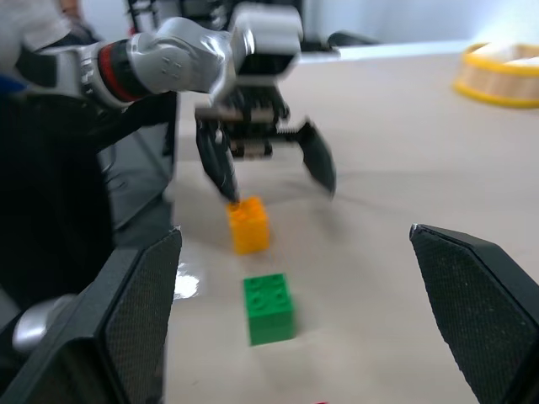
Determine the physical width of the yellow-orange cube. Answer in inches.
1.2

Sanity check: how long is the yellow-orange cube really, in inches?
1.9

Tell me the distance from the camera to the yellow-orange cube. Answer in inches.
10.7

